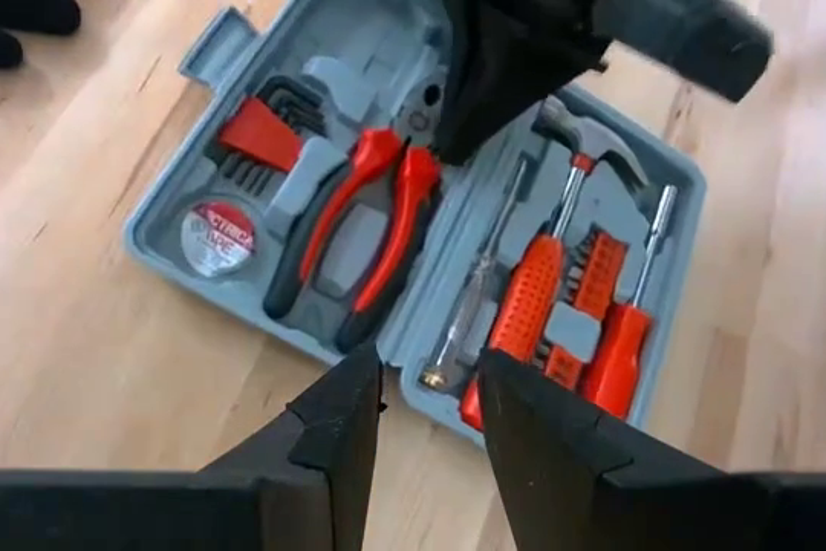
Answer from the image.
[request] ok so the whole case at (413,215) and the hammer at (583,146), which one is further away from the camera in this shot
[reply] The hammer is more distant.
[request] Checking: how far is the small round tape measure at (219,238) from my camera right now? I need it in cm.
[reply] It's roughly 21.8 centimetres from the lens.
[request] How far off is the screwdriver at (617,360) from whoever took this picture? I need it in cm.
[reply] Its depth is about 24.9 centimetres.
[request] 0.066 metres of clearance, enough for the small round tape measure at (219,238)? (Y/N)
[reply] Y
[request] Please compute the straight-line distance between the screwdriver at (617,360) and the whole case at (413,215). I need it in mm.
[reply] Approximately 126 millimetres.
